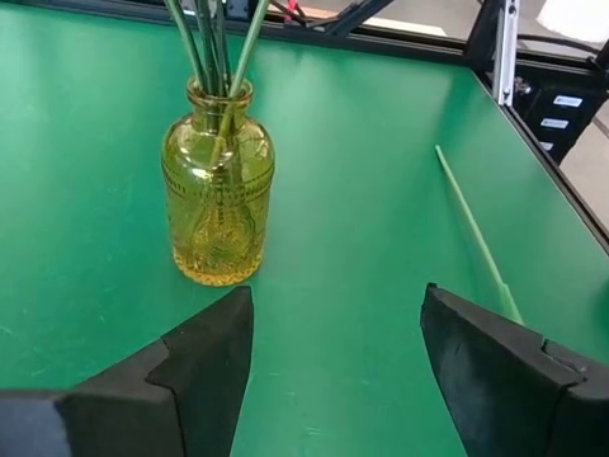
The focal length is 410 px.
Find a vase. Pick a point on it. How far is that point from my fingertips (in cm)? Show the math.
Where the fingertips would meet: at (341, 304), depth ≈ 11.0 cm
Vase: at (218, 147), depth ≈ 21.3 cm
Forward = object depth - fingertip depth = 21.3 - 11.0 = 10.3 cm
Right of the fingertips ≈ -5.4 cm
Down from the fingertips ≈ -6.3 cm
Straight-line distance = √(forward² + right² + down²) = √(10.3² + (-5.4)² + (-6.3)²) = 13.2 cm
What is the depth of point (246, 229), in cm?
25.0
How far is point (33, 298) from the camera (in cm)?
24.7
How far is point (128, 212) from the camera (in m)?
0.309
